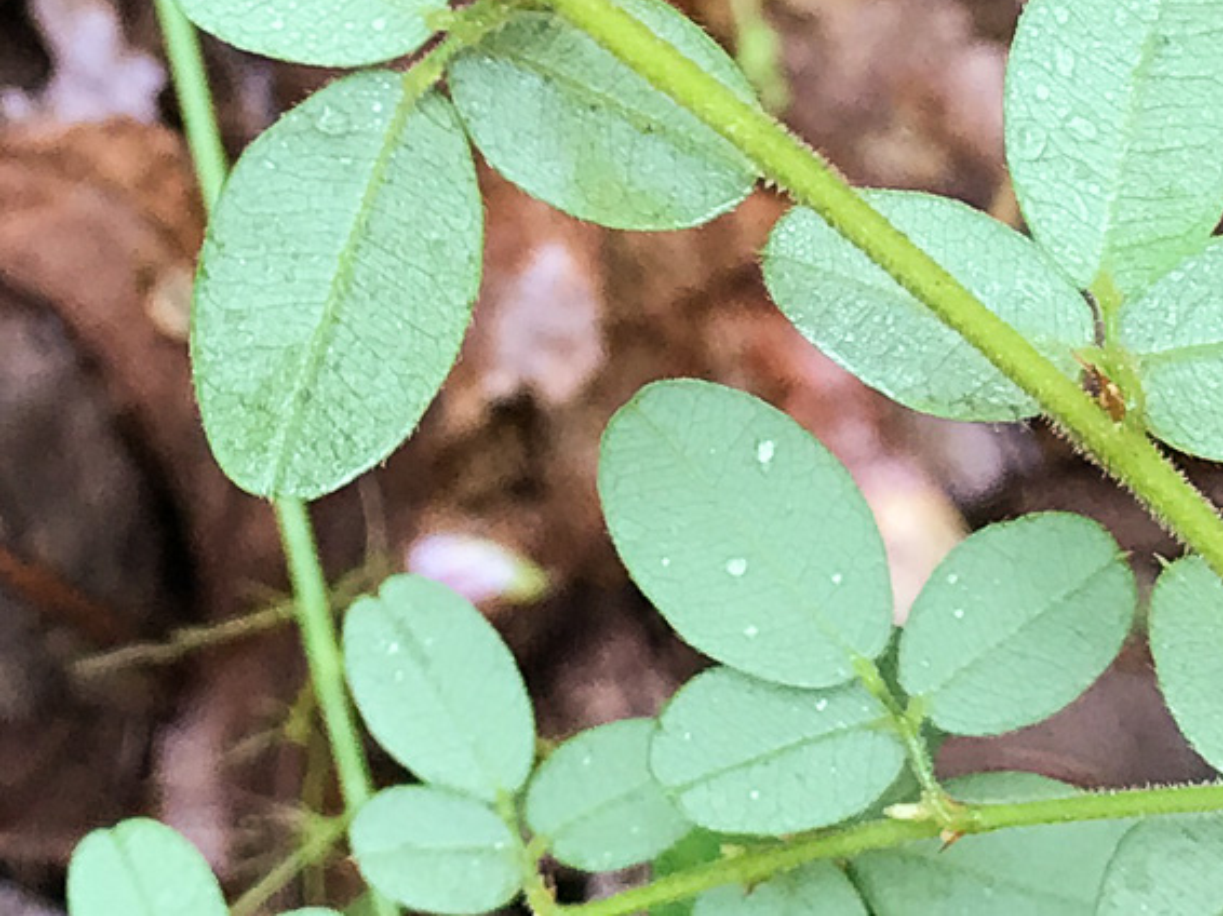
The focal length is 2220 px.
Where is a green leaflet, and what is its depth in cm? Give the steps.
Location: (333, 288)
Edges: (269, 491), (398, 81)
Size in the image = sqrt((398 - 269)^2 + (491 - 81)^2) = 430 px
Real size: about 1.7 cm
Distance = focal length * real size / size in the image = 2220 * 1.7 / 430 = 8.8 cm
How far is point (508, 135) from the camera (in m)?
0.090
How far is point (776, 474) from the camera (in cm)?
9.6
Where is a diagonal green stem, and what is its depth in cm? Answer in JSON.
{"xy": [982, 824], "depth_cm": 8.9}
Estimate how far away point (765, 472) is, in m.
0.096
